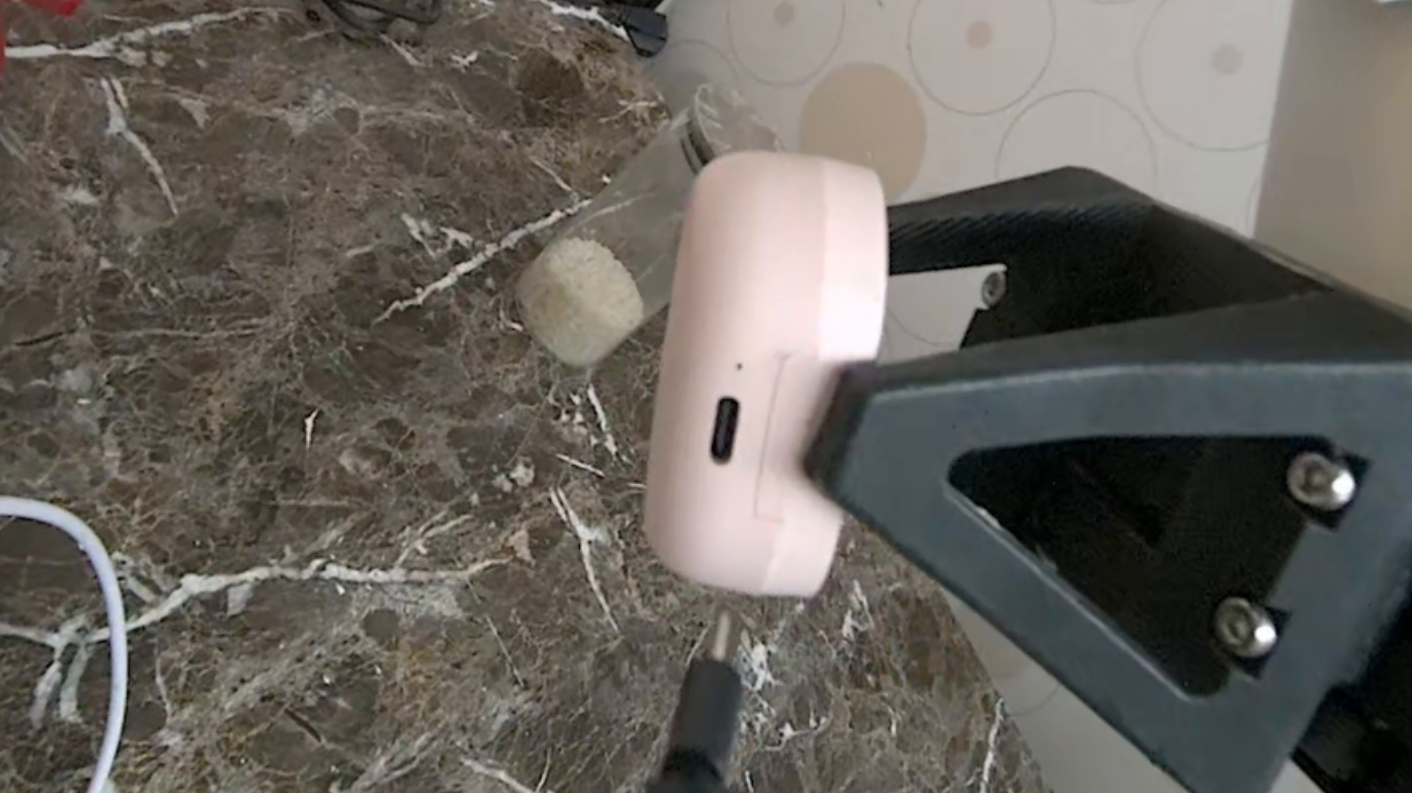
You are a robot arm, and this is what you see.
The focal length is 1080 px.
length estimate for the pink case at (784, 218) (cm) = 6
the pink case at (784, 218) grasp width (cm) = 2
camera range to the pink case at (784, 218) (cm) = 14
